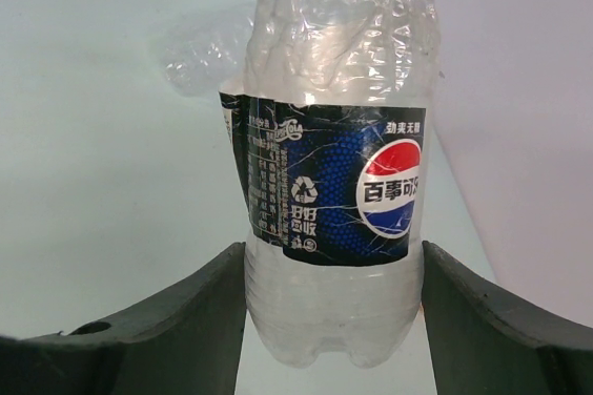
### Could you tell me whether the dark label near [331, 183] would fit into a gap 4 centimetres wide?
No

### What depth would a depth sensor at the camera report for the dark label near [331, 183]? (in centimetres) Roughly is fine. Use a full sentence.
As far as I can tell, the dark label near [331, 183] is 11 centimetres from the camera.

